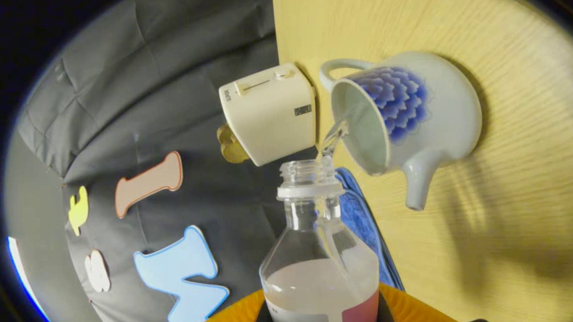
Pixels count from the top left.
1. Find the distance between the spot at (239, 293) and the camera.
~437 millimetres.
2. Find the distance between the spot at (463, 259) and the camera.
~139 millimetres.
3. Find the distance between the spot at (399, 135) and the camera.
~96 millimetres.
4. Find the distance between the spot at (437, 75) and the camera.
~90 millimetres.
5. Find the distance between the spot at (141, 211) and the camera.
~552 millimetres.
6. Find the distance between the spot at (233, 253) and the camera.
~476 millimetres.
